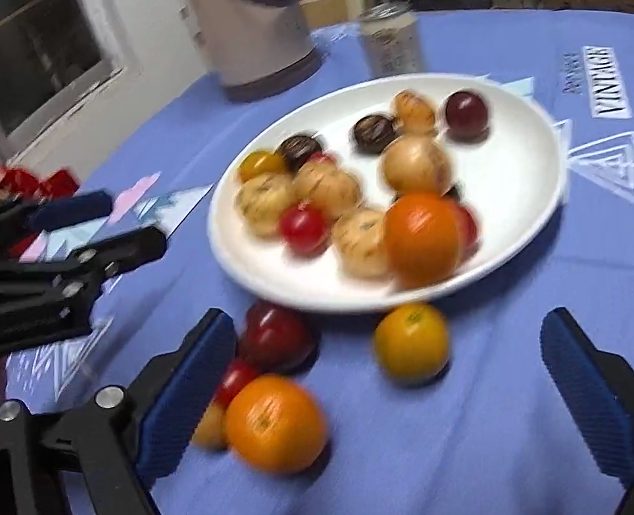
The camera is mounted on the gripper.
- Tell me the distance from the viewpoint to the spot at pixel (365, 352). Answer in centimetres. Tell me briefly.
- The depth of the spot at pixel (365, 352) is 21.9 centimetres.
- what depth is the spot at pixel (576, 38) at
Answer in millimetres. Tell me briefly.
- The spot at pixel (576, 38) sits 374 millimetres from the camera.
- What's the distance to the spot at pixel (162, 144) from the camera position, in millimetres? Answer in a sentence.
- The camera sees the spot at pixel (162, 144) at a depth of 531 millimetres.
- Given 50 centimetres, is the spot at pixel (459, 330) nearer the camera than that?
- yes
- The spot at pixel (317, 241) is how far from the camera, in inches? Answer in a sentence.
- The camera sees the spot at pixel (317, 241) at a depth of 10.2 inches.
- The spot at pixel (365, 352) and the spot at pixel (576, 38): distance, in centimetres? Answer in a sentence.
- The direct distance between the spot at pixel (365, 352) and the spot at pixel (576, 38) works out to 46.3 centimetres.
